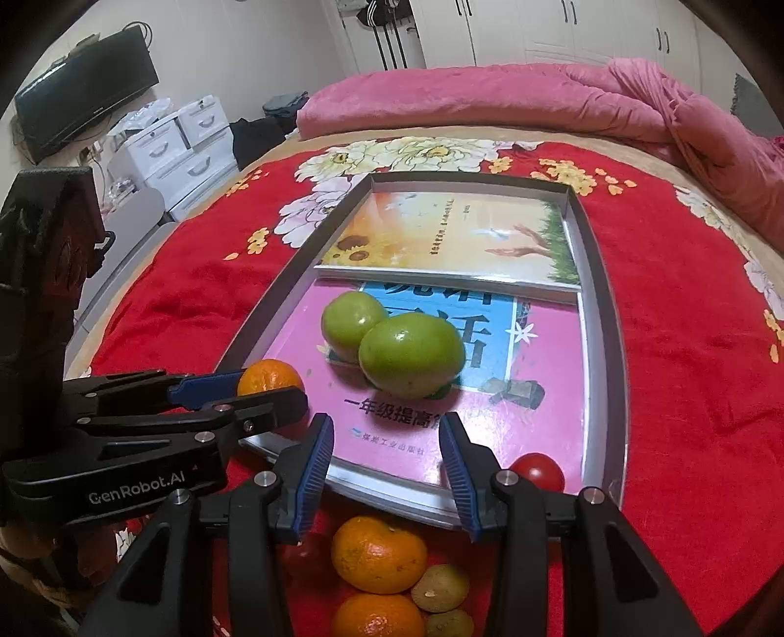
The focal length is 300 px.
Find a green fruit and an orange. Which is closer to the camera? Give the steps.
Green fruit: at (412, 352), depth ≈ 13.2 cm
Orange: at (382, 558), depth ≈ 9.8 cm
Depths: 9.8 < 13.2
Closer to the camera: orange
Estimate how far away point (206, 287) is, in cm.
27.6
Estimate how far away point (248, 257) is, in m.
0.285
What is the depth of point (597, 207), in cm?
23.5
